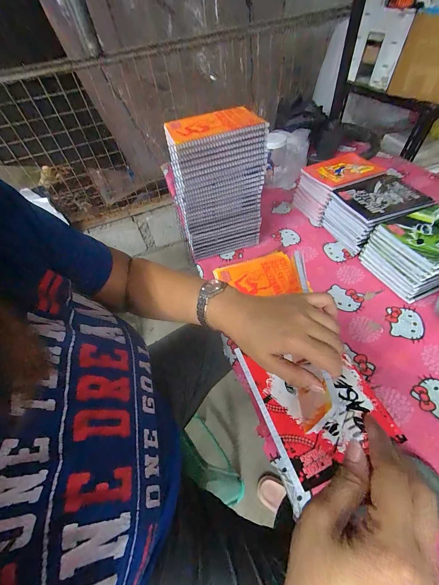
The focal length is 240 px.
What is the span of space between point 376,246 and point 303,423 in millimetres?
461

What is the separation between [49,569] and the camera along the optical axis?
0.136 metres

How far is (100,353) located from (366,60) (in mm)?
1475

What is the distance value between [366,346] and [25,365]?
552 mm

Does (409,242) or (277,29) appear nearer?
(409,242)

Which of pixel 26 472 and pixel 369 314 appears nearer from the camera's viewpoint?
pixel 26 472

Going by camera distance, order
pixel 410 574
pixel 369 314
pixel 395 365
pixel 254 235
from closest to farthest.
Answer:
pixel 410 574 < pixel 395 365 < pixel 369 314 < pixel 254 235

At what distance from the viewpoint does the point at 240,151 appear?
1.666ft

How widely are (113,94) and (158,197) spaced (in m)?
0.422

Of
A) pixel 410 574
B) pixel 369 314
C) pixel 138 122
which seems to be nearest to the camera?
pixel 410 574

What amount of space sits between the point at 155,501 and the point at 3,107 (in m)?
1.214

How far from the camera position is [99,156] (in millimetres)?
1022

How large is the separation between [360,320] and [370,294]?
82 millimetres

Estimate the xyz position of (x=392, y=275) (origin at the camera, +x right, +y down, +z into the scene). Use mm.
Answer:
(400, -39, 554)

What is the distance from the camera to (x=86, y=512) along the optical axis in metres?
0.165

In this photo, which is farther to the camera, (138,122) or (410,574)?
(138,122)

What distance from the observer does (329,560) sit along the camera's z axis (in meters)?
0.146

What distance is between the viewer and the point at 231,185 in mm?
563

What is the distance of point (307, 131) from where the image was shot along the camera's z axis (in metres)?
0.899

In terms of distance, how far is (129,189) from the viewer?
1.154m

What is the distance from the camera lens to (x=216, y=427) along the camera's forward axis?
1.010 meters

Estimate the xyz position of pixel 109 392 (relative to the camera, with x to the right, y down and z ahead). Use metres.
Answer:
(-0.102, 0.093, 0.222)

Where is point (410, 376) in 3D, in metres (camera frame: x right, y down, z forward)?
(0.362, 0.160, 0.453)
